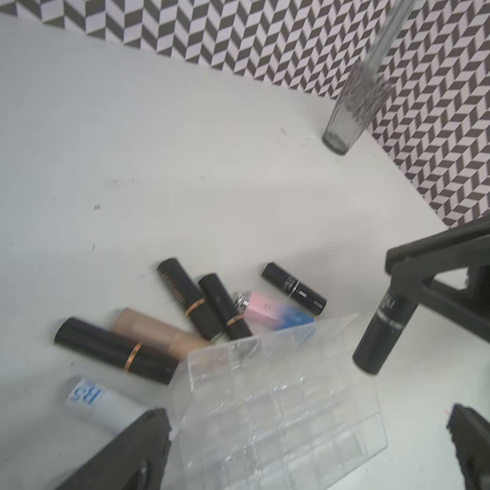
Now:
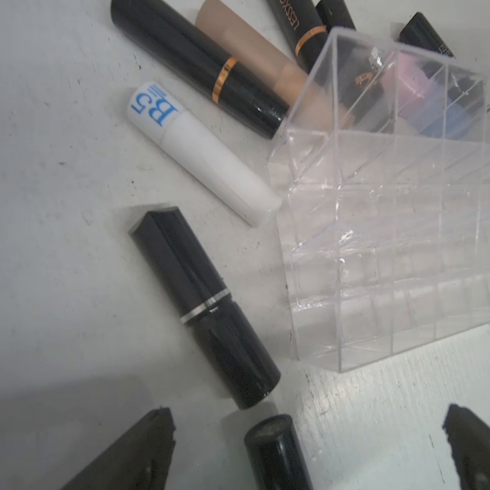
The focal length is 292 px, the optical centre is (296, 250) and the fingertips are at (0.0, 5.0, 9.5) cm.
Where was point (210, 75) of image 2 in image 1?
[122, 360]
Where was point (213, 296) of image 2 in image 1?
out of view
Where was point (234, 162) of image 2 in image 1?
[141, 411]
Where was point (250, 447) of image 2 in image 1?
out of view
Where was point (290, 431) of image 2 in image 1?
out of view
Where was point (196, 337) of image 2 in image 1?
out of view
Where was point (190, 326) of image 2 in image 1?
out of view
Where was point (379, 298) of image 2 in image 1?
[264, 481]
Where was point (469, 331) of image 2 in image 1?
[343, 481]
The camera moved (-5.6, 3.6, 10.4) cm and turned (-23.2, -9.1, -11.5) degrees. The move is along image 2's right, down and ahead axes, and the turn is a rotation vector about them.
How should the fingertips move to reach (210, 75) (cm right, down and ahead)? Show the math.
Same point in image 1: (122, 360)
Lens distortion: small, but non-square pixels can throw off triangulation
Depth ≈ 13.7 cm
Right of the camera ≈ -4.1 cm
Down from the camera ≈ -7.7 cm
From the fingertips = (right, down, depth) − fingertips = (-4.1, -7.7, 13.7) − (0.0, 5.0, 9.5) = (-4.1, -12.7, 4.2) cm
Is that point where the fingertips would close? no
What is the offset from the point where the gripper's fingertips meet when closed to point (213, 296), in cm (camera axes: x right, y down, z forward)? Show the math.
Same point in image 1: out of view, so can't triangulate
Depth ≈ 11.7 cm
Right of the camera ≈ -3.4 cm
Down from the camera ≈ 1.7 cm
From the fingertips = (right, down, depth) − fingertips = (-3.4, 1.7, 11.7) − (0.0, 5.0, 9.5) = (-3.4, -3.3, 2.2) cm
Is that point where the fingertips would close? no
